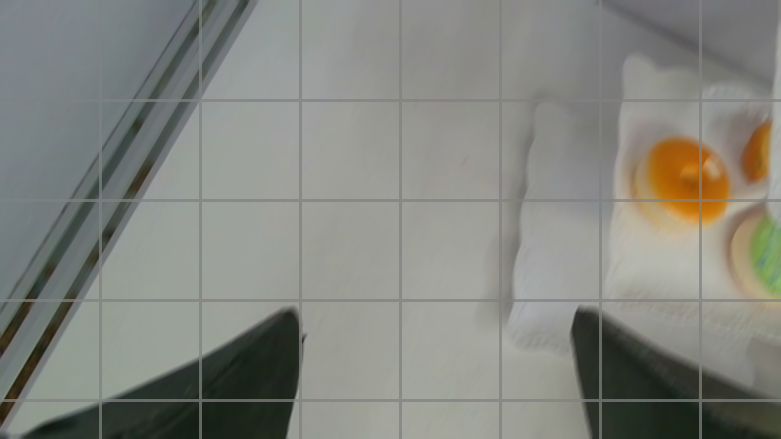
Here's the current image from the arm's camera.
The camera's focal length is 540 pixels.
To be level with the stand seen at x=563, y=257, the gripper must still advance 0.242 m.
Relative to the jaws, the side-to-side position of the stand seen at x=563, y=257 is 0.115 m to the right.
